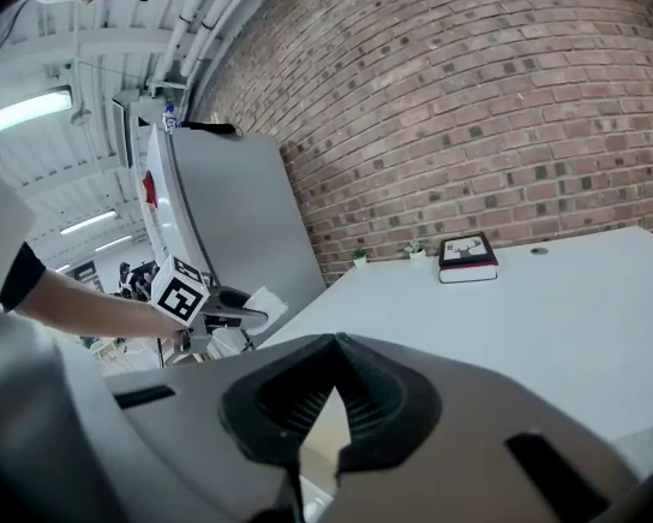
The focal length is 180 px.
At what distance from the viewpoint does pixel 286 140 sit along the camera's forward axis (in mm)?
821

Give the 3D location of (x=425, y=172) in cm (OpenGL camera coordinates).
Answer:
(34.7, 30.9, -54.2)

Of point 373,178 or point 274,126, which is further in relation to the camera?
point 274,126

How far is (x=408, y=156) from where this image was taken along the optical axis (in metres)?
0.551

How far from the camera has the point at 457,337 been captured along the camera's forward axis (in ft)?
0.942

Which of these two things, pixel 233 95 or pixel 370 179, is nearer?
pixel 370 179

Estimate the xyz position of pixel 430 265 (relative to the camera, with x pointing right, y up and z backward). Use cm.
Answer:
(36.7, -1.7, -59.0)

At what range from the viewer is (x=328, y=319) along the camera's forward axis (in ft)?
1.721

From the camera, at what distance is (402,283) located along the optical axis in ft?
1.820

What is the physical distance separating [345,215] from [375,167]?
0.836 feet

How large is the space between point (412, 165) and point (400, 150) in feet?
0.227

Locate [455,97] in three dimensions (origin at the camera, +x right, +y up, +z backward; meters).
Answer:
(0.410, 0.516, -0.369)

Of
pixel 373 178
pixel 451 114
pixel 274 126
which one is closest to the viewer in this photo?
pixel 451 114

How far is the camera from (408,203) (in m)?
0.626

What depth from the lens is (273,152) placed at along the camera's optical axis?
76.5 cm

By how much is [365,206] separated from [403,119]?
1.205 ft

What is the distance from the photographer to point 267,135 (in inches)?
28.98

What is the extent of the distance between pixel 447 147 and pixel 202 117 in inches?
78.00

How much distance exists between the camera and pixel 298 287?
842 mm

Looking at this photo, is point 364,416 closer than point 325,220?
Yes

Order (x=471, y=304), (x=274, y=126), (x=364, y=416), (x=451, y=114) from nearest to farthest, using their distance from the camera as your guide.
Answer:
(x=364, y=416) < (x=471, y=304) < (x=451, y=114) < (x=274, y=126)

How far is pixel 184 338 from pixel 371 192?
73.7 cm

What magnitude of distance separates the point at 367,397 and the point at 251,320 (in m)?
0.289
